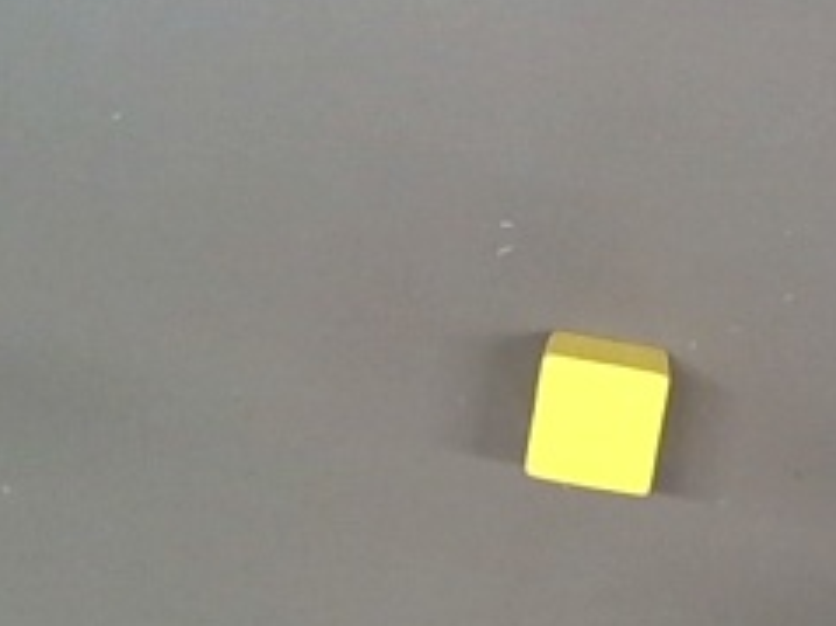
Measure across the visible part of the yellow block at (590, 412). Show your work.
Physical size ≈ 5.0 cm
Endpoints: (535, 403), (662, 424)
Size in pixels = √((662 − 535)² + (424 − 403)²) = 129 px
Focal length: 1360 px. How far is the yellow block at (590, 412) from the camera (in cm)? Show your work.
Depth = focal length × physical size / size in pixels = 1360 × 5.0 / 129 = 52.7 cm
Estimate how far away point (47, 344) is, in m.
0.57
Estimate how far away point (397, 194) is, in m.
0.56
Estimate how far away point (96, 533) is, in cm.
58.1
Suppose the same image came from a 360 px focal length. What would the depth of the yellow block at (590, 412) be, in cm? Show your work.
Depth = focal length × physical size / size in pixels = 360 × 5.0 / 129 = 14.0 cm
